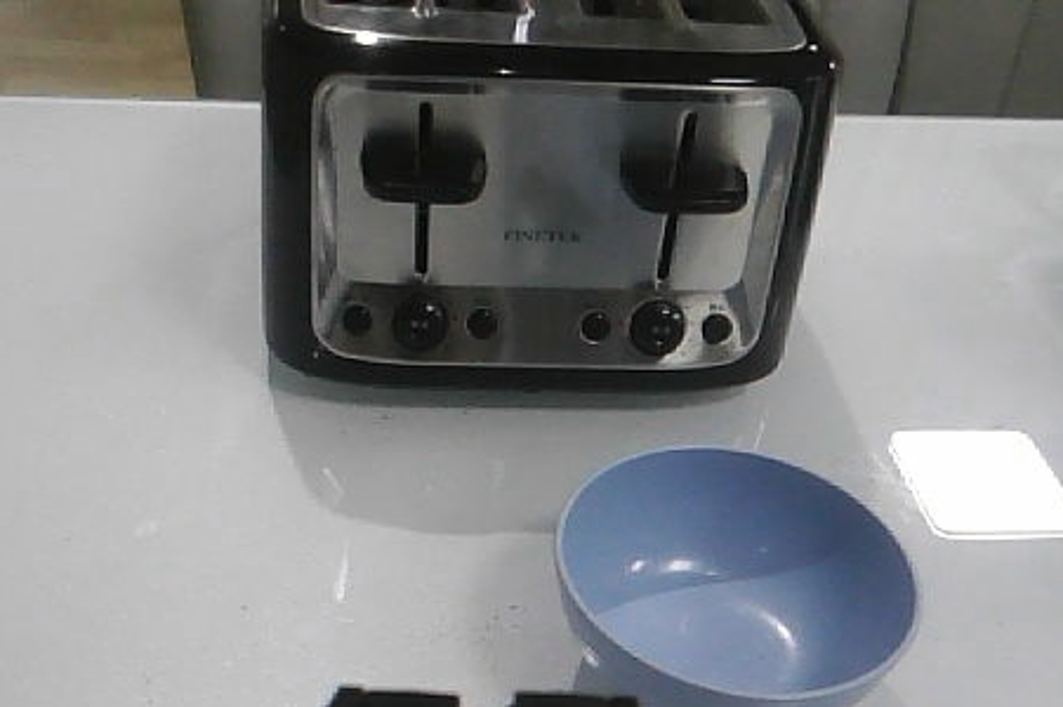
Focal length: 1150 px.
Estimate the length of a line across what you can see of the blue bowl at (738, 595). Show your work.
Actual size ~ 13.2 cm
Edge pixels: (559, 531), (905, 647)
Size in pixels = sqrt((905 - 559)**2 + (647 - 531)**2) = 365 px
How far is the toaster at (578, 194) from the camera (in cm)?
53.0
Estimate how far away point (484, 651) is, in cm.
46.5
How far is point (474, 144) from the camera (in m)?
0.507
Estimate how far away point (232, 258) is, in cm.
68.8
